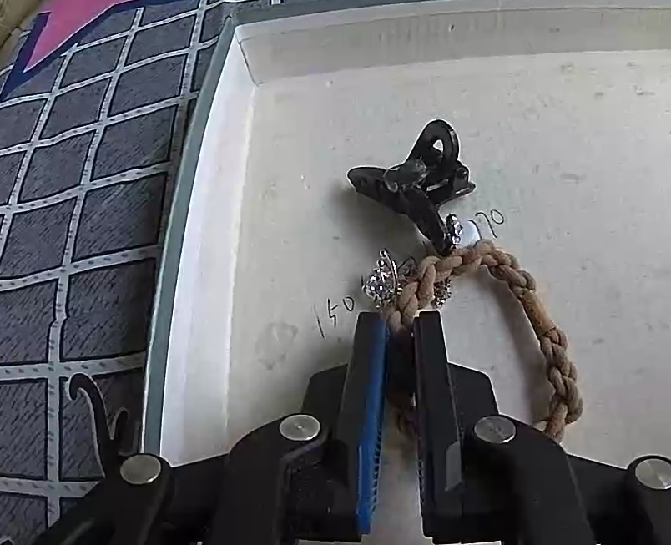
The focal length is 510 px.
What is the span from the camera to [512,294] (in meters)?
0.136

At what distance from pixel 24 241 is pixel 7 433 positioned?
80mm

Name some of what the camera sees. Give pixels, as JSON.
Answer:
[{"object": "tan braided rope bracelet", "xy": [543, 335]}]

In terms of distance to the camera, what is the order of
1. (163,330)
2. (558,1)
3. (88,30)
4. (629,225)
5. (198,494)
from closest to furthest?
1. (198,494)
2. (163,330)
3. (629,225)
4. (558,1)
5. (88,30)

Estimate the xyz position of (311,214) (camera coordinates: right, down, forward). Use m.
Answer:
(-0.008, -0.018, 0.163)

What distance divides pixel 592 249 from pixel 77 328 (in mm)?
166

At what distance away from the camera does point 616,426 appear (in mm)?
112

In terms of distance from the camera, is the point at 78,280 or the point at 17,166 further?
the point at 17,166

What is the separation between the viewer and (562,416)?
0.372 ft

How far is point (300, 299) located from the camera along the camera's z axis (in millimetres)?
149

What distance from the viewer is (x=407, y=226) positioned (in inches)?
6.06

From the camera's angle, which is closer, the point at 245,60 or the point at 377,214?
the point at 377,214

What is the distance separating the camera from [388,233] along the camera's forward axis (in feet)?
0.505

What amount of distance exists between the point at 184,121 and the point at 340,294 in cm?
10.7

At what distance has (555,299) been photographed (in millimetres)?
133

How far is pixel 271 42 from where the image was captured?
0.185 meters

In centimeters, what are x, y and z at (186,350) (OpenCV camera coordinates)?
(-3.6, 2.0, 12.1)

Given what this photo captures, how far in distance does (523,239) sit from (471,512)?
97 millimetres
